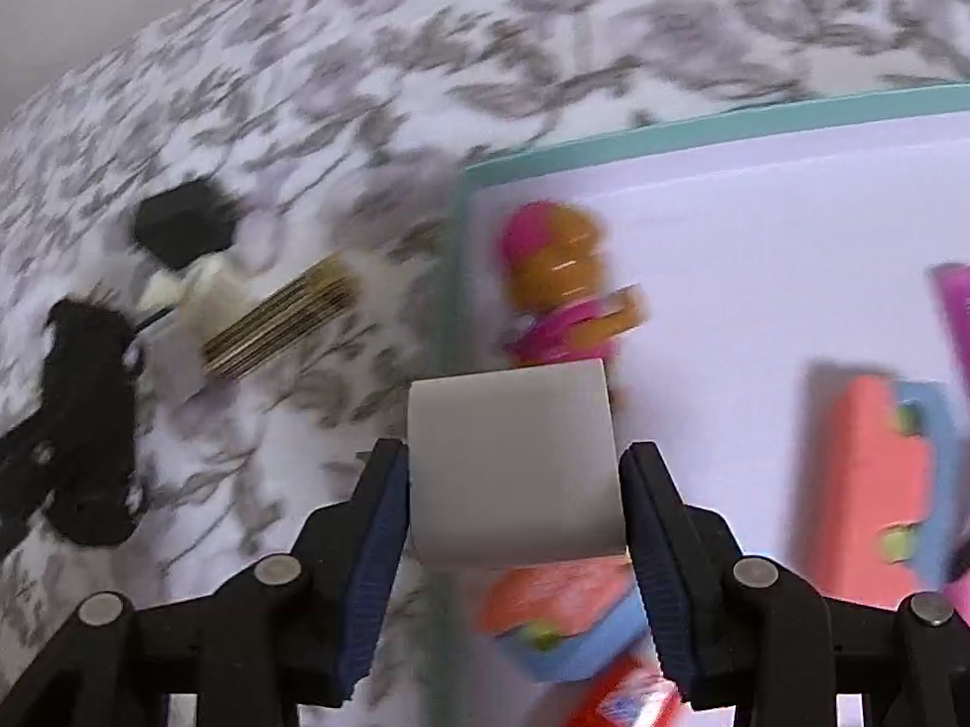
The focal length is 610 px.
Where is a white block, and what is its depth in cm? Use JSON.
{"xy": [513, 466], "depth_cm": 11.5}
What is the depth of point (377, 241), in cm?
27.7
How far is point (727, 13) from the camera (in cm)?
27.0
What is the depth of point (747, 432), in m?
0.185
